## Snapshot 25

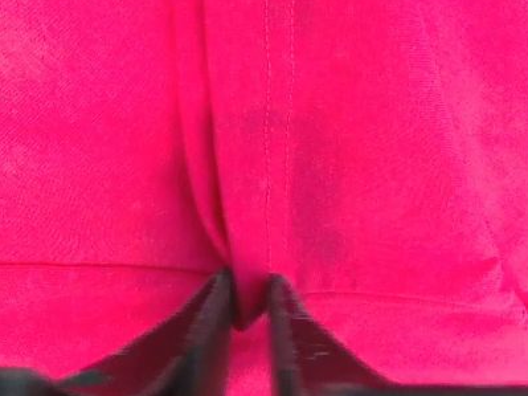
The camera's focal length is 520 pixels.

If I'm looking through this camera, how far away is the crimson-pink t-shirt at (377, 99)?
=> around 0.144 m
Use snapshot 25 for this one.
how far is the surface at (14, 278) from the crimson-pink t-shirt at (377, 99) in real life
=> around 0.108 m
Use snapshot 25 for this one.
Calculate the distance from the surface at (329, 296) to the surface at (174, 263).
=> around 0.053 m
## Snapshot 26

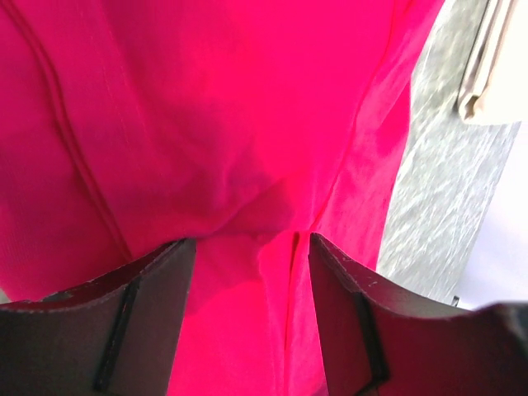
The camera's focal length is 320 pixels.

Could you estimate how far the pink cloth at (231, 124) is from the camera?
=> around 0.134 m
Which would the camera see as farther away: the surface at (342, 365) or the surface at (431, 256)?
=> the surface at (431, 256)
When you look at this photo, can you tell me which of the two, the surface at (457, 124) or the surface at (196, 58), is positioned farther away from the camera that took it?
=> the surface at (457, 124)
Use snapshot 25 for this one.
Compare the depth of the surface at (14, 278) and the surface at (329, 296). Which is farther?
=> the surface at (329, 296)
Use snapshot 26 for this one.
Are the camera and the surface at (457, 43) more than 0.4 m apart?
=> no
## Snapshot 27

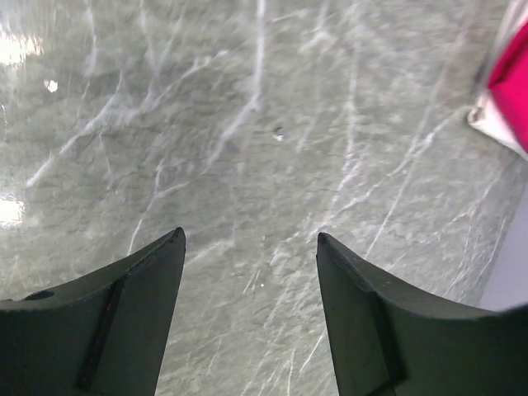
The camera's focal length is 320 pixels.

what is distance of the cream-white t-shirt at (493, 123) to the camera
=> around 0.433 m
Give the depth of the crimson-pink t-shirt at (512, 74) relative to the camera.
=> around 0.379 m
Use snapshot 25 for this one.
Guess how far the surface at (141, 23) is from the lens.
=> around 0.124 m
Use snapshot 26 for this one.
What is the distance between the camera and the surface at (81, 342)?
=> around 0.061 m
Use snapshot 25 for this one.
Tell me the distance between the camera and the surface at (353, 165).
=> around 0.151 m
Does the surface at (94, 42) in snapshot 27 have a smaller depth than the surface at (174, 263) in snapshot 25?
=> no
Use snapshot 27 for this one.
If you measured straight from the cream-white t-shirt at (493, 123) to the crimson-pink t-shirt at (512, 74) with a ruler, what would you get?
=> around 0.072 m
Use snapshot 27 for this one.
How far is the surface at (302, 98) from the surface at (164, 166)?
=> around 0.140 m
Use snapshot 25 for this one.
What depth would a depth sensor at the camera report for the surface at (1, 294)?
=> around 0.134 m
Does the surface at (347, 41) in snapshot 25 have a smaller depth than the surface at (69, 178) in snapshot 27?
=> yes
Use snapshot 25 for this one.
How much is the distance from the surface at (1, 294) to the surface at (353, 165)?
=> around 0.102 m
